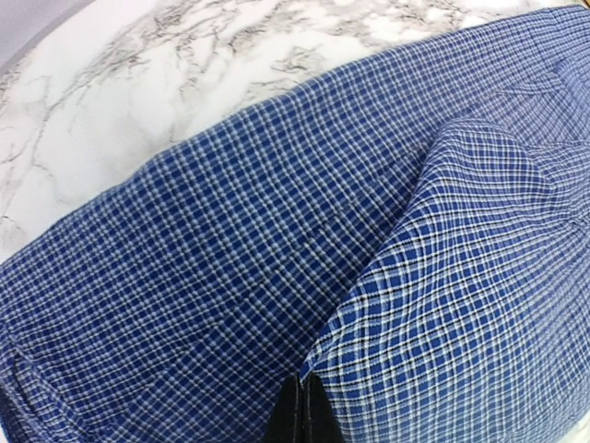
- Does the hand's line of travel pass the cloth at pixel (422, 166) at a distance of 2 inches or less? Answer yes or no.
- no
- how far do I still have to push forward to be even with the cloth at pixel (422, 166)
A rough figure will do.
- 4 inches
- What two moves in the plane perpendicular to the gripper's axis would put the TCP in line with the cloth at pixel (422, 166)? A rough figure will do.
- 3 inches right / 2 inches up
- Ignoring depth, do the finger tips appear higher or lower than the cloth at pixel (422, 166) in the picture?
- lower
